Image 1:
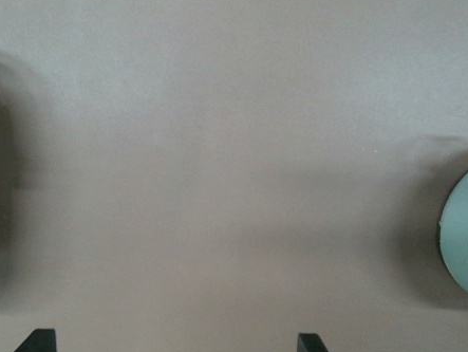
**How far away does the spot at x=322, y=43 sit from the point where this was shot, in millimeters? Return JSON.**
{"answer_mm": 611}

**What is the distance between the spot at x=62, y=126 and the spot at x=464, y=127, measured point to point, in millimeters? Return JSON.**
{"answer_mm": 602}

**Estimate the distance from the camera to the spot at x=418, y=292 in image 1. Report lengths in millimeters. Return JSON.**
{"answer_mm": 675}

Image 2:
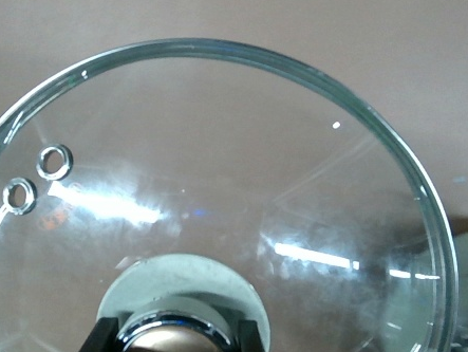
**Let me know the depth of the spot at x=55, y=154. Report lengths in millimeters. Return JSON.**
{"answer_mm": 210}

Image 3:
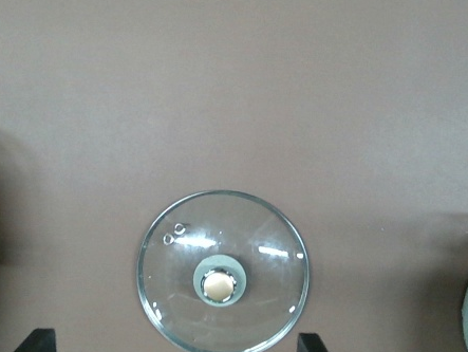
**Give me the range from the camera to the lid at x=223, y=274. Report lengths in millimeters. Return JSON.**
{"answer_mm": 527}

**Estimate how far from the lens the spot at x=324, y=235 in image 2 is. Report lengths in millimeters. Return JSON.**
{"answer_mm": 448}

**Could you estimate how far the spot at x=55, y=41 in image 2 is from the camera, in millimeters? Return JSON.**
{"answer_mm": 478}

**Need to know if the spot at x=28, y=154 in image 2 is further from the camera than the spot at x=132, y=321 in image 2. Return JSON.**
{"answer": true}

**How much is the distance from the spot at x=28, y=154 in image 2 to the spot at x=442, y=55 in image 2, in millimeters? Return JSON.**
{"answer_mm": 439}

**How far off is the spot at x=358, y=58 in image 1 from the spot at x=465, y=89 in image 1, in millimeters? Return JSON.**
{"answer_mm": 166}

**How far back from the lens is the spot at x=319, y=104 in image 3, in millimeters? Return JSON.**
{"answer_mm": 572}

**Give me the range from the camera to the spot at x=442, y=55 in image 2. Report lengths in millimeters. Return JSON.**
{"answer_mm": 467}

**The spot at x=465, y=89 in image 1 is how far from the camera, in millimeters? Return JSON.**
{"answer_mm": 635}

